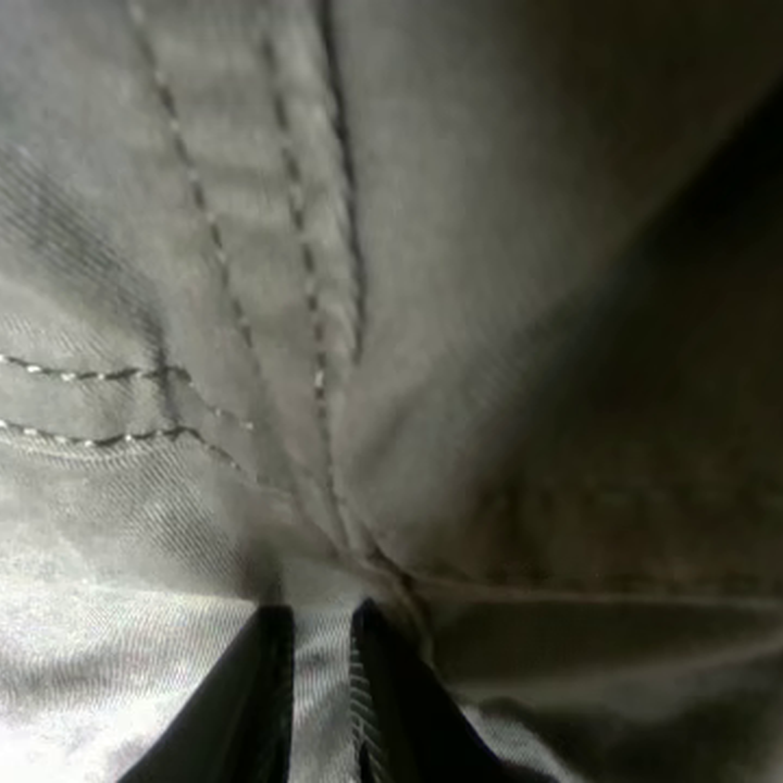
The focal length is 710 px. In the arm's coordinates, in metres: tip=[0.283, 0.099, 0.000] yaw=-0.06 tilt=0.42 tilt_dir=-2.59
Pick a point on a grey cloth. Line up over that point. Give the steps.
Grey cloth: at (449, 307)
Going straight down, the gripper lands at: (333, 612)
Offset right in the image ≈ 0.009 m
Offset up in the image ≈ 0.050 m
Image right, in the arm's axes = (cos(yaw), sin(yaw)) = (cos(-0.06), sin(-0.06)) = (0.998, -0.060)
Image up, in the arm's axes = (-sin(yaw), cos(yaw)) = (0.060, 0.998)
Move = offset right · image right + offset up · image up = 0.009 · (0.998, -0.060) + 0.050 · (0.060, 0.998) = (0.012, 0.049) m
New position = tip + move = (0.283, 0.099) + (0.012, 0.049) = (0.295, 0.148) m
Distance to move = √(0.012² + 0.049²) = 0.050 m
Lined up before the move (within 0.02 m)? 0.050 ≥ 0.02, so no
